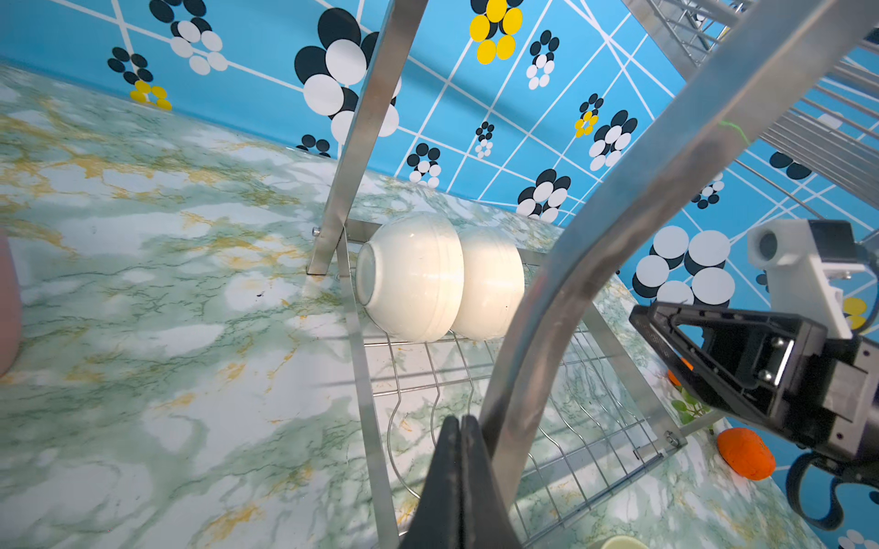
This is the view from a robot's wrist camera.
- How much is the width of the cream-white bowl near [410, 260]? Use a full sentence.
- The cream-white bowl near [410, 260] is roughly 98 mm across.
